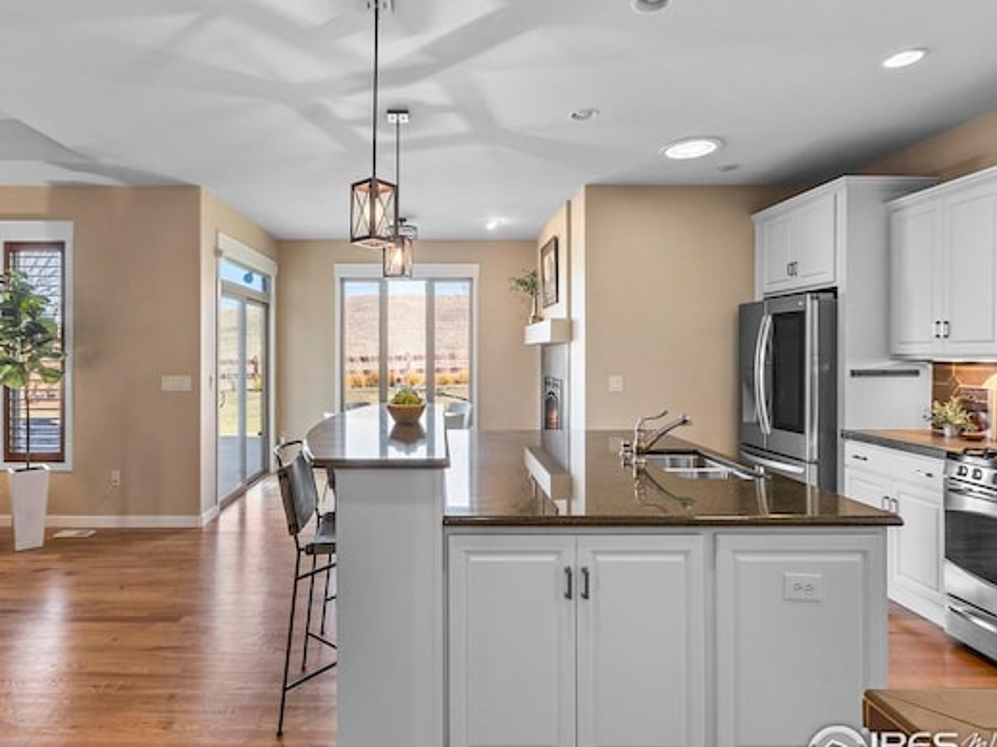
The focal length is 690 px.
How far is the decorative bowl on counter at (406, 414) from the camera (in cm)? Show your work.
Edge pixels: (387, 409), (425, 409)
True span ≈ 16.7 cm
Span in the image = 425 - 387 = 38 px
Depth = focal length · true span / span in the image = 690 · 16.7 / 38 = 303.2 cm
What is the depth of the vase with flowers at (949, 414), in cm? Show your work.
Edge pixels: (929, 419), (973, 420)
True span ≈ 23.8 cm
Span in the image = √((973 - 929)² + (420 - 419)²) = 44 px
Depth = focal length · true span / span in the image = 690 · 23.8 / 44 = 373.2 cm
